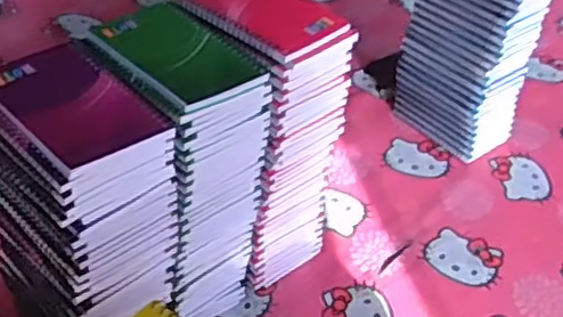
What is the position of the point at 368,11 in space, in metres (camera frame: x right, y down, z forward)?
(0.147, -0.246, 1.242)

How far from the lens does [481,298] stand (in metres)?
0.789

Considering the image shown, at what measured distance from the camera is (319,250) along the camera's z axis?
0.799 meters

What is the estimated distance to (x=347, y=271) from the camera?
799mm

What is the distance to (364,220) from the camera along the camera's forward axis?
33.76 inches

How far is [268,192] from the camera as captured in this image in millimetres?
674

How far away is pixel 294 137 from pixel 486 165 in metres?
0.403

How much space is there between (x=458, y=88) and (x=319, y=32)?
0.364 metres

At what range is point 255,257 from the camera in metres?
0.731

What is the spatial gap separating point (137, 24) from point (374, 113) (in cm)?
51.3

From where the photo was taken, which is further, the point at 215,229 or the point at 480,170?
the point at 480,170

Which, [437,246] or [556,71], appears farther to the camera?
[556,71]

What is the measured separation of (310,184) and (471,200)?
0.269m

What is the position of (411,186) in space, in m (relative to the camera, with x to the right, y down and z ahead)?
(0.163, 0.035, 0.920)

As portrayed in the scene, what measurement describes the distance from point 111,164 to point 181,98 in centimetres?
7.4

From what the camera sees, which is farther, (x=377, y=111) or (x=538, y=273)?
(x=377, y=111)

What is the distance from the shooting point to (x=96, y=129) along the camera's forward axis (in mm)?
494

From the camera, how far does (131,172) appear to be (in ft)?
1.655

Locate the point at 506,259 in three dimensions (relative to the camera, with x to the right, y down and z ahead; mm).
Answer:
(254, 114, 829)

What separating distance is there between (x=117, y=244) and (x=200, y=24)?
0.637ft

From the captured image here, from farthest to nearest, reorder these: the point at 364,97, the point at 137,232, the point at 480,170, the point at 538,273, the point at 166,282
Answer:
the point at 364,97 → the point at 480,170 → the point at 538,273 → the point at 166,282 → the point at 137,232

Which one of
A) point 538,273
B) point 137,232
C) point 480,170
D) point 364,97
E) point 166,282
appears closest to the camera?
point 137,232

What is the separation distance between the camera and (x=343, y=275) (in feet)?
2.606
